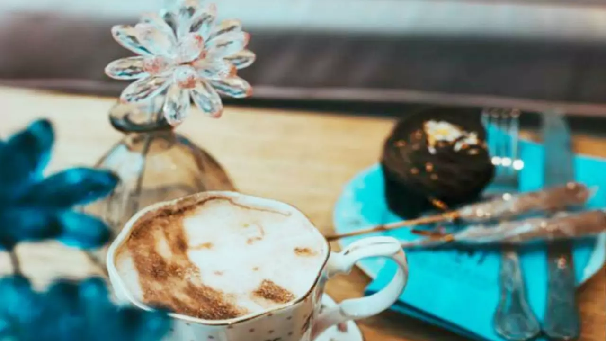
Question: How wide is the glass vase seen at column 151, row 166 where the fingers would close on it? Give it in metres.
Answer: about 0.082 metres

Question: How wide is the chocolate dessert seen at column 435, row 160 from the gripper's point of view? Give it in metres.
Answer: about 0.062 metres

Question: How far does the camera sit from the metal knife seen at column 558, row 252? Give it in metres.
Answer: about 0.590 metres

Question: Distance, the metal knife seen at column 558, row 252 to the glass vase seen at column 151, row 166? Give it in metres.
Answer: about 0.228 metres

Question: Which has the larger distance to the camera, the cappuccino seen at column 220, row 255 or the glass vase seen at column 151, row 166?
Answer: the glass vase

